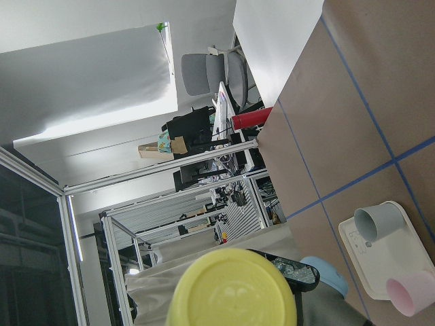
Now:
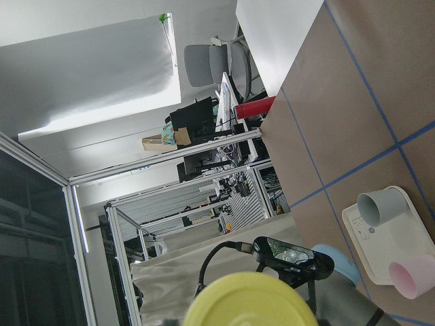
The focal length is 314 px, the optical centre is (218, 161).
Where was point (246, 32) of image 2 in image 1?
[243, 43]
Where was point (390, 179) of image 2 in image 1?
[387, 194]
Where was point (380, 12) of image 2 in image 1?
[377, 29]
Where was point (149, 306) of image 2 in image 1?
[144, 318]
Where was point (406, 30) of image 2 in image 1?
[402, 47]
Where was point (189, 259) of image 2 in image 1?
[185, 270]
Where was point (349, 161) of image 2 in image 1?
[346, 175]
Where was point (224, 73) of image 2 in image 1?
[221, 83]
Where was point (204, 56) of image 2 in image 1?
[201, 64]
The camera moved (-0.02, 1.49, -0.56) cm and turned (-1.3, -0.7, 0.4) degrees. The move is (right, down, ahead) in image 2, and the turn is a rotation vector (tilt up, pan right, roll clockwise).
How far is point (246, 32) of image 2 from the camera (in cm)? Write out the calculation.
In image 1: (243, 43)
Lens distortion: small
Without the rotation = (243, 43) rotated by (1.3, 0.7, -0.4) degrees = (246, 34)
Shift in y = 34 - 32 = 2 px, too small to triangulate
Depth by eye ≈ 164.3 cm
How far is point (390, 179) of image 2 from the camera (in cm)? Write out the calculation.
In image 1: (387, 194)
Lens distortion: small
Without the rotation = (387, 194) rotated by (1.3, 0.7, -0.4) degrees = (392, 186)
Shift in y = 186 - 179 = 7 px, too small to triangulate
Depth by eye ≈ 72.4 cm
